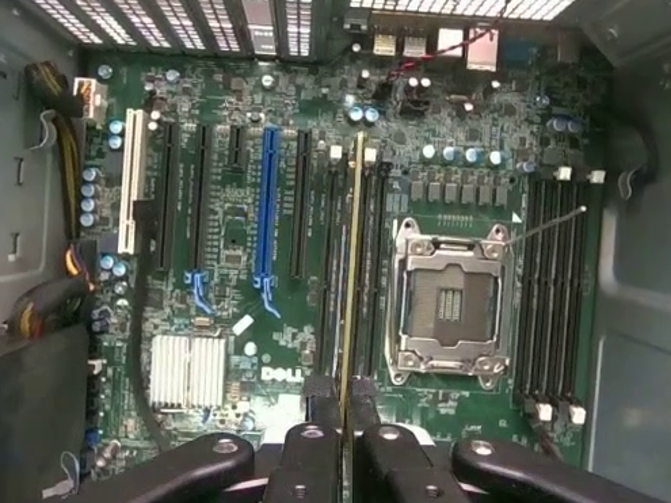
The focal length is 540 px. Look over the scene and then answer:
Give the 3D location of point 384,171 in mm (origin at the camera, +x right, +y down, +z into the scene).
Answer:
(29, -48, 322)

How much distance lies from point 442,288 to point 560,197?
0.306 feet

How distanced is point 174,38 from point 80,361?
0.190 m

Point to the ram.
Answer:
(355,251)

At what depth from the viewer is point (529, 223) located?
33.7cm

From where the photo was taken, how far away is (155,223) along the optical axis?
31.3 centimetres

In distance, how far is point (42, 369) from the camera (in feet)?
0.820

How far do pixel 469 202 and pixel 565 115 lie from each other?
8.1cm

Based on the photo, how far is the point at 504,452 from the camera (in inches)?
4.07

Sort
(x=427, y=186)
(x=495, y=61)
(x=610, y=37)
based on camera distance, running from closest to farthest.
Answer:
(x=610, y=37), (x=495, y=61), (x=427, y=186)

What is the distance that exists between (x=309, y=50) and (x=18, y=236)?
189mm

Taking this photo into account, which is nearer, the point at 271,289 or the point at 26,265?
the point at 26,265

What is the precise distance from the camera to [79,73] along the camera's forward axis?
31.7 cm

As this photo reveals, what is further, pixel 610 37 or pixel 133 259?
pixel 133 259

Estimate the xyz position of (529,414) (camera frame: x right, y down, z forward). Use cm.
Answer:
(11.8, 9.9, 33.5)

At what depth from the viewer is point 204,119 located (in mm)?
324

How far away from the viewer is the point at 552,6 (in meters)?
0.276

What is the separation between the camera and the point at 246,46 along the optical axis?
0.301m

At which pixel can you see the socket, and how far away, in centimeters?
(453, 305), 33.8 centimeters
